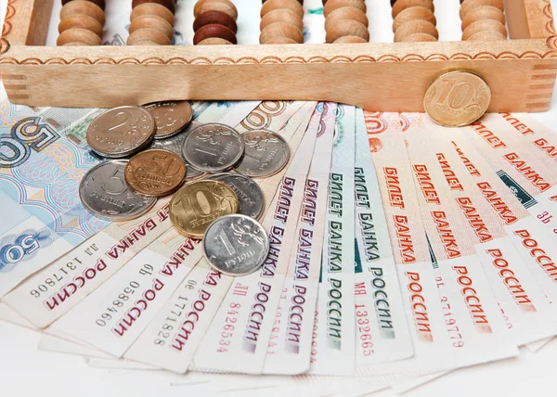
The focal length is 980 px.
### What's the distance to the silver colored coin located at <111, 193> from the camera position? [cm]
31

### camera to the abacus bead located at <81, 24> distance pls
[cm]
35

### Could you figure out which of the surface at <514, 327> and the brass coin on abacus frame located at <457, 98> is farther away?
brass coin on abacus frame located at <457, 98>

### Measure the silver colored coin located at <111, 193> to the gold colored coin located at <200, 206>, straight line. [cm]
3

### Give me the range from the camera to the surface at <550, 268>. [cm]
30

